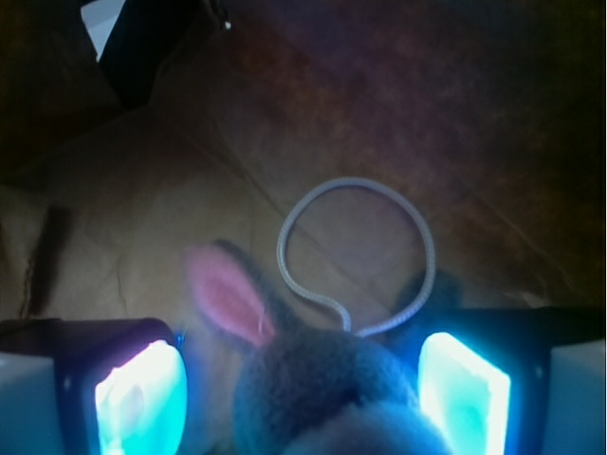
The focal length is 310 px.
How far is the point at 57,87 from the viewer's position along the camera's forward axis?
7.4cm

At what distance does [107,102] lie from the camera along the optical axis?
79 mm

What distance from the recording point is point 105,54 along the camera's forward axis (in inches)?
2.94

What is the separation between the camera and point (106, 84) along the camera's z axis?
0.256ft
